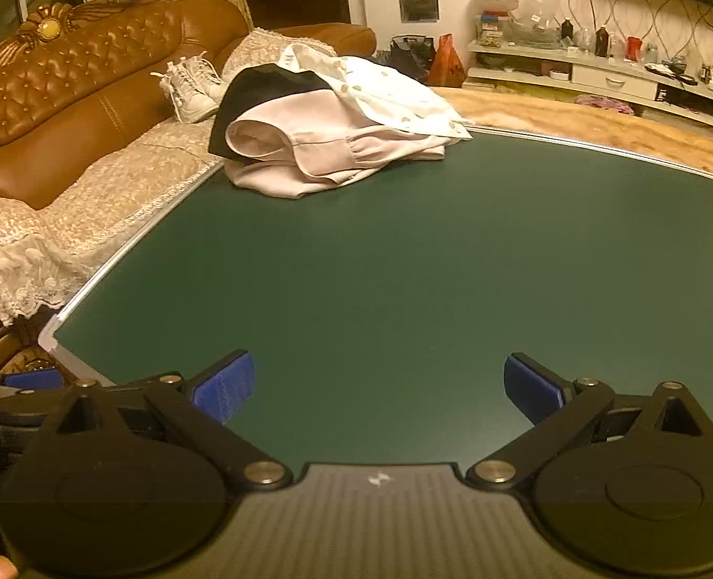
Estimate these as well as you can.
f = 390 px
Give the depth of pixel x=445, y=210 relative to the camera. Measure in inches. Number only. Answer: 18.6
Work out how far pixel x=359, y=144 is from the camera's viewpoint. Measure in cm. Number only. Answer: 51.4
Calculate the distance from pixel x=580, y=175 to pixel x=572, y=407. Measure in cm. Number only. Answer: 53.8
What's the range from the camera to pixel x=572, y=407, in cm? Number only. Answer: 7.5
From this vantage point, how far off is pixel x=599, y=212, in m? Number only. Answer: 0.427
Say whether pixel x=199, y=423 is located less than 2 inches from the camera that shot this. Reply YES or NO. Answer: NO.
